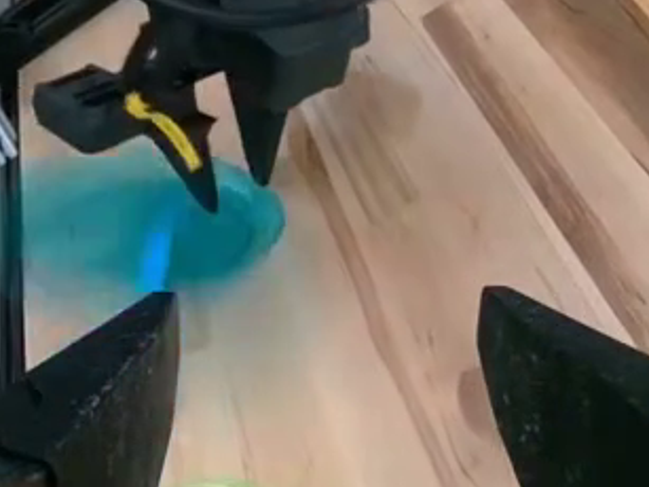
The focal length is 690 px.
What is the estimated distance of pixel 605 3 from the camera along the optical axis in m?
0.36

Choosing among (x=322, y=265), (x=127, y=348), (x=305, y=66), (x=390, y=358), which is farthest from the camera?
(x=322, y=265)

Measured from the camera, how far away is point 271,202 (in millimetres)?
397

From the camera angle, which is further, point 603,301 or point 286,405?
point 286,405

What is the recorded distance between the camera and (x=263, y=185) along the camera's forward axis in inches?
15.47

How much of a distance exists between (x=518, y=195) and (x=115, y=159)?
0.28 m

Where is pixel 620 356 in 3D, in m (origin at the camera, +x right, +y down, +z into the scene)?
(0.034, 0.013, 0.084)

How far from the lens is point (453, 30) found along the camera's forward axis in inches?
15.57

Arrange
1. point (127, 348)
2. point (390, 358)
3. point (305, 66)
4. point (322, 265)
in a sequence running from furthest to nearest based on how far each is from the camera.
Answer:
point (322, 265), point (390, 358), point (305, 66), point (127, 348)

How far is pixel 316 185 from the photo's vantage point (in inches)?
15.30

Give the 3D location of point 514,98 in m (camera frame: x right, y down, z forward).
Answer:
(0.097, -0.075, 0.358)

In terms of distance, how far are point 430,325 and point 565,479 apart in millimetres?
241

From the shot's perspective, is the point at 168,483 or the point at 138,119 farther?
the point at 168,483

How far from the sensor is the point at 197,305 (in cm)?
38.8

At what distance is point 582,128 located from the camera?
1.098 feet

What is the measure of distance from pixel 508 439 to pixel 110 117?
245 mm

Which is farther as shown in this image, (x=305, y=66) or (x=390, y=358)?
(x=390, y=358)

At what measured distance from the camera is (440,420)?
0.998 feet

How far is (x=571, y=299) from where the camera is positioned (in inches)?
11.92

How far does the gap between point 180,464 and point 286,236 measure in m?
0.13

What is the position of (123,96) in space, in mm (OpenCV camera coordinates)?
(-92, -67, 302)

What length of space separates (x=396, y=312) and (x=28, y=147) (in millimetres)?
356

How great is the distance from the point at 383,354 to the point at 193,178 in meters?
0.14
